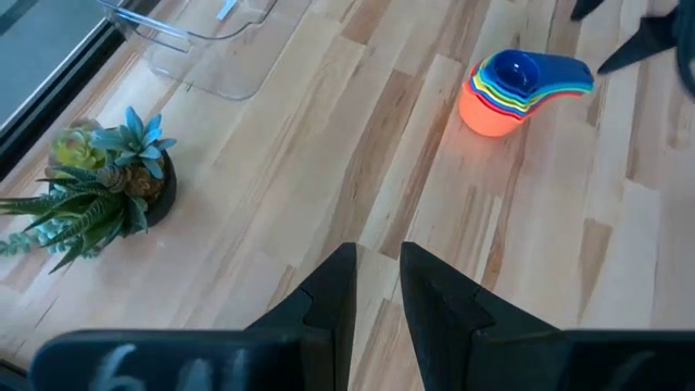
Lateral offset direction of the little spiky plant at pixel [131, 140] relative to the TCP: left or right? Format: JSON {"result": "left"}
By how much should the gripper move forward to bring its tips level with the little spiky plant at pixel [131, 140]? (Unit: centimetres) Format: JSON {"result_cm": 19.4}
